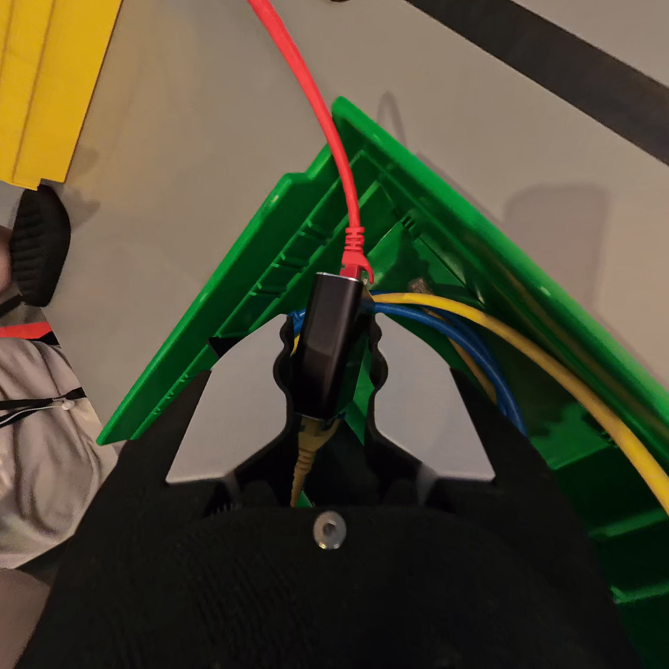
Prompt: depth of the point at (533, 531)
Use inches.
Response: Around 2.1 in.

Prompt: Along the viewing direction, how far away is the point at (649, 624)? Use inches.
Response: I'd estimate 3.9 in.

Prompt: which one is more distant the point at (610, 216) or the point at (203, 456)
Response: The farther one is the point at (610, 216).

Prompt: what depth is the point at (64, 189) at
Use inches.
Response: Maybe 16.1 in.

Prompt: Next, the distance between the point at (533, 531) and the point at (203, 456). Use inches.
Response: Straight line: 2.8 in.

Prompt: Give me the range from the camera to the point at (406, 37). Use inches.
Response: The point at (406, 37) sits about 7.4 in away.

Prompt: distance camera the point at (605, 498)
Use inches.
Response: It's roughly 5.5 in from the lens.

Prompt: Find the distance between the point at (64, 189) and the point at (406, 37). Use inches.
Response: Somewhere around 19.5 in.

